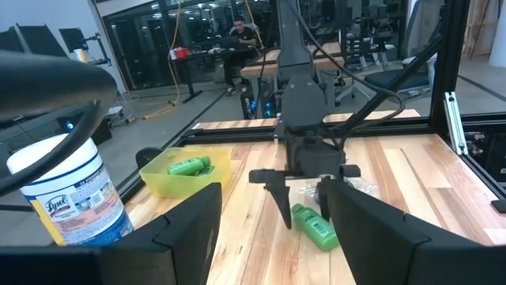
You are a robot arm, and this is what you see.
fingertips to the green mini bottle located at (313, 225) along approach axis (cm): 24.5
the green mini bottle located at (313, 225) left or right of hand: right
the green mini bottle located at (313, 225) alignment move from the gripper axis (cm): 8.3 to the right / 20.5 down
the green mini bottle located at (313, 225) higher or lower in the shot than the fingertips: lower
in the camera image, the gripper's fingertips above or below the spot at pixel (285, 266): above
